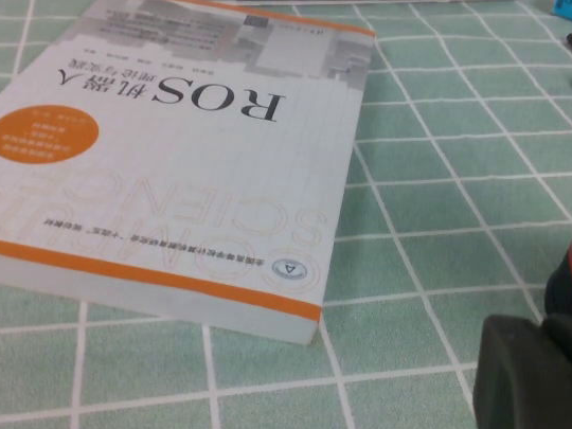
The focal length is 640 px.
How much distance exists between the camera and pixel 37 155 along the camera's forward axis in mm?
316

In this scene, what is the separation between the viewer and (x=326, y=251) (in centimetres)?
28.2

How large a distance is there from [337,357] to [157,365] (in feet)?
0.232

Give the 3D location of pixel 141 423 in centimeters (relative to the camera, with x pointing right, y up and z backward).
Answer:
(-5.1, -7.4, -22.8)

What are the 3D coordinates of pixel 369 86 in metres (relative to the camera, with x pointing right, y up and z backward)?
(0.055, 0.084, -0.424)

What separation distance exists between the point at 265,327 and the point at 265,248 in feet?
0.119

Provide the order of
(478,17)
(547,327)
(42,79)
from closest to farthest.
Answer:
(547,327) < (42,79) < (478,17)

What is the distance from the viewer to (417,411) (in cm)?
24.1

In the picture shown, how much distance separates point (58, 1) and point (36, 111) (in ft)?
0.561

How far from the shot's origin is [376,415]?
23.8 centimetres

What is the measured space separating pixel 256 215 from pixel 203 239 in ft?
0.095

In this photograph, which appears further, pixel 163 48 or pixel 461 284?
pixel 163 48

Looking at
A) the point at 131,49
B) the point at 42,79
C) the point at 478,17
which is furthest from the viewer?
the point at 478,17

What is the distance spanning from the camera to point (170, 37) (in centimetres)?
41.9

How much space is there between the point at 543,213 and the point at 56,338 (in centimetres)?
24.5

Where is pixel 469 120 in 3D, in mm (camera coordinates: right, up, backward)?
(114, 58, -400)

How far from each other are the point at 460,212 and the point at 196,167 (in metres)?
0.137

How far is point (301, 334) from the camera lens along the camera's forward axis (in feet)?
0.854

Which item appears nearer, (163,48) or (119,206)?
(119,206)

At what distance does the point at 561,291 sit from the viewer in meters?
0.269

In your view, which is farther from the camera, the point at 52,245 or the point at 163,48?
the point at 163,48

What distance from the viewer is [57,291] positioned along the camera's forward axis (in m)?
0.269

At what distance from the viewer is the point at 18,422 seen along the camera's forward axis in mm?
225
